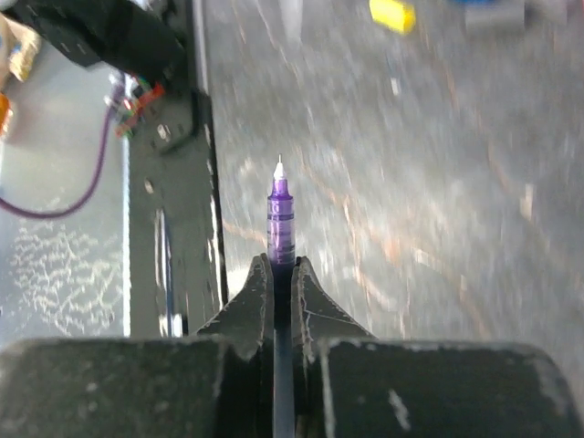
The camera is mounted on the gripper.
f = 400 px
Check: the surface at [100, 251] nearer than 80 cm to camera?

Yes.

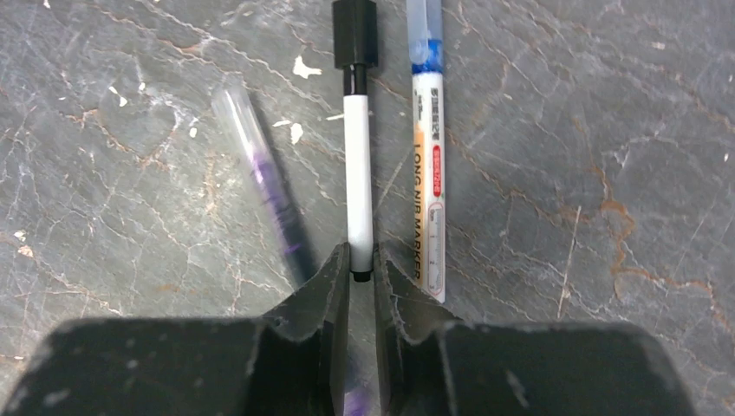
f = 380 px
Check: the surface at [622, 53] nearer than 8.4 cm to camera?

No.

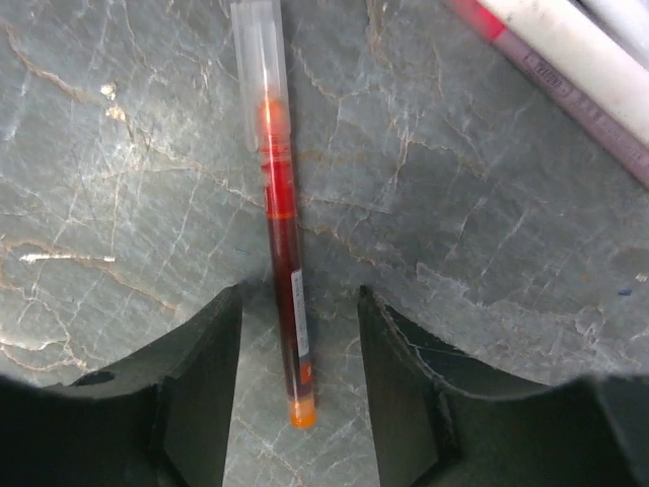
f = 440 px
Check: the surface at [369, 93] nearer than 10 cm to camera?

No.

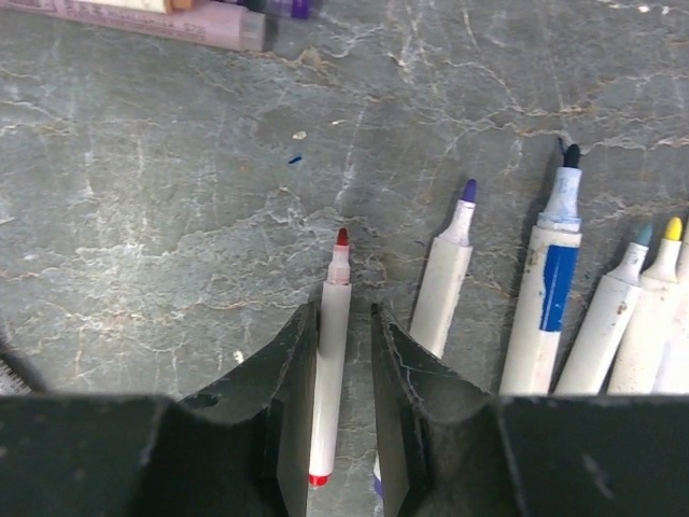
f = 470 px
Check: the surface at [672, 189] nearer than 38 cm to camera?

Yes.

